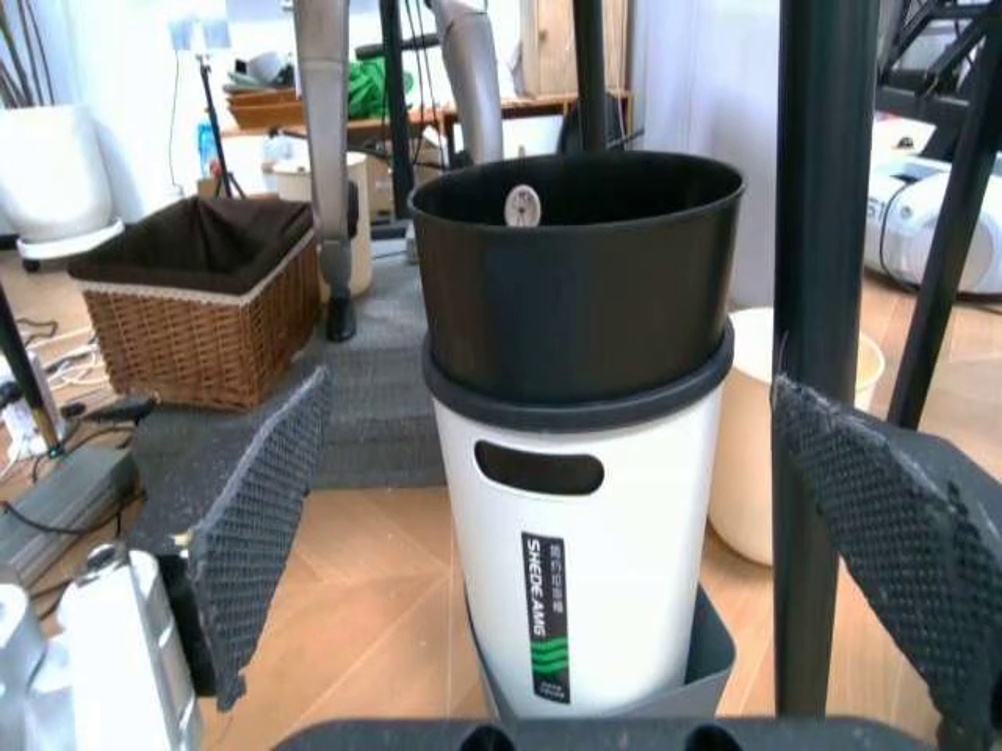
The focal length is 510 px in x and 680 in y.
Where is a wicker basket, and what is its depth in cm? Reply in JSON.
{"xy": [196, 305], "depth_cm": 91.8}
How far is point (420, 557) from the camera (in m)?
0.850
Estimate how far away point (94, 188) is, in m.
2.198
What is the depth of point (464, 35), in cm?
92.5
